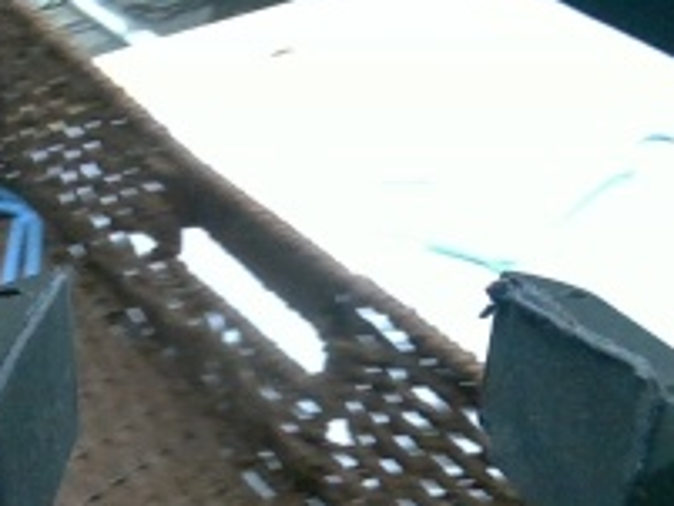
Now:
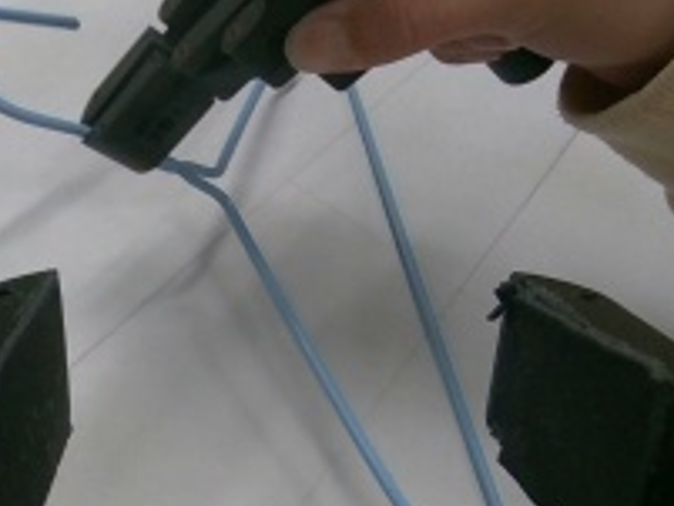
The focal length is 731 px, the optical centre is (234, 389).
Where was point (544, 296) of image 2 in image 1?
on the gripper
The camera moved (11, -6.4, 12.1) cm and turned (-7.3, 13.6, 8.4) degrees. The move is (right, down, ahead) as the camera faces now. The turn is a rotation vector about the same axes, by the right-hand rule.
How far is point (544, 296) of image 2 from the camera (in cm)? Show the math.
Match in image 1: it moves with the camera, so can't triangulate
Depth by eye ≈ 10.5 cm
